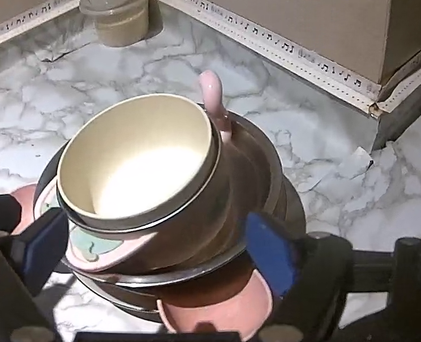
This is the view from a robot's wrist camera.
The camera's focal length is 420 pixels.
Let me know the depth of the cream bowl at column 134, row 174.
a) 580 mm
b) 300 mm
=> b
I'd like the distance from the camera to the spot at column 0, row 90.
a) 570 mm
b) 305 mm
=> a
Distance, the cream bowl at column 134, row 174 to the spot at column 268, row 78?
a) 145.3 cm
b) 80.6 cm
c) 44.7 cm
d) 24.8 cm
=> d
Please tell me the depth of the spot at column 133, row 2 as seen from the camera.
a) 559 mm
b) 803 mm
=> a
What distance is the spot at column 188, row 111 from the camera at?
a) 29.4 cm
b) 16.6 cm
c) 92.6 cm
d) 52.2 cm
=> a
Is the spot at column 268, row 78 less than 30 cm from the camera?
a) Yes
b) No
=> b
